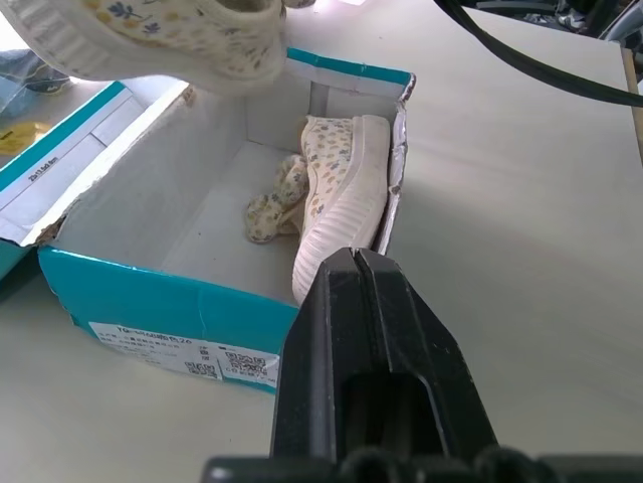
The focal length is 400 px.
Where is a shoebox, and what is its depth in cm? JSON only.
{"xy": [151, 286], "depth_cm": 14.8}
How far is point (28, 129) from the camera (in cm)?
32.4
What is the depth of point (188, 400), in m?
0.194
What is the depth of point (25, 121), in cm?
33.4
